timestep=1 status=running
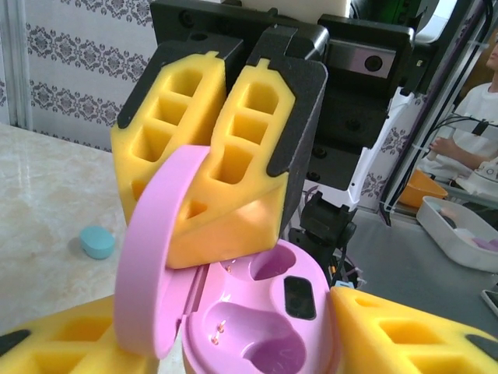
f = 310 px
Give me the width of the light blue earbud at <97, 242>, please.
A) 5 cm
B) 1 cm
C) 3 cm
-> A)
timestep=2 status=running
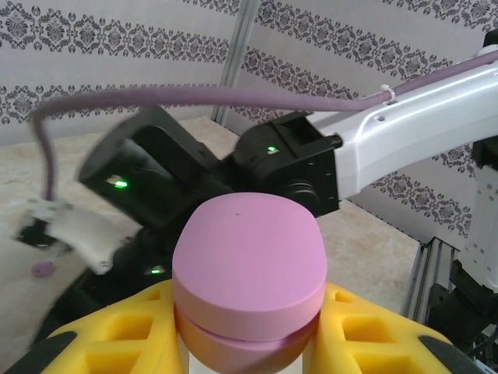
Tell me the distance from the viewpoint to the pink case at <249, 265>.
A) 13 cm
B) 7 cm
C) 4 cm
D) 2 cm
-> B)
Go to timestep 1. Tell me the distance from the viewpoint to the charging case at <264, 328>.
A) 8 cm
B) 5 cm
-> A)
